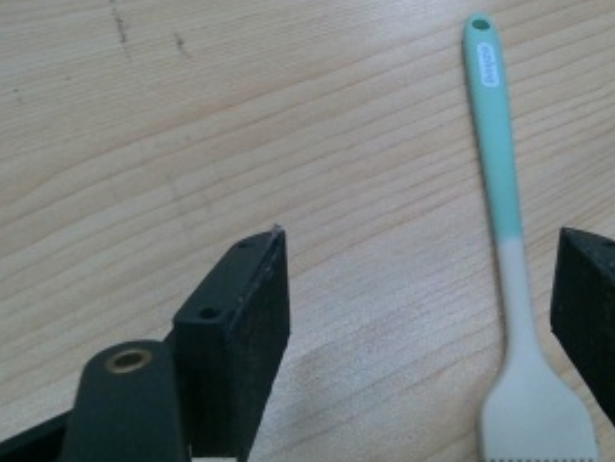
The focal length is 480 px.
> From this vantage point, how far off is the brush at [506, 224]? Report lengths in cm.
Roughly 15.2 cm from the viewpoint.
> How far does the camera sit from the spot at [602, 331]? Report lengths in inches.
Depth: 3.0 in.
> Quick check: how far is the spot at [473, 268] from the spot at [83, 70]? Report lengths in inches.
6.6 in
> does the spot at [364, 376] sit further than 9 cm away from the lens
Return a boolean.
True
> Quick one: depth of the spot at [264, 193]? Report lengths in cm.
The camera is 17.1 cm from the spot at [264, 193].
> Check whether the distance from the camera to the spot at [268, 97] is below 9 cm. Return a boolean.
False
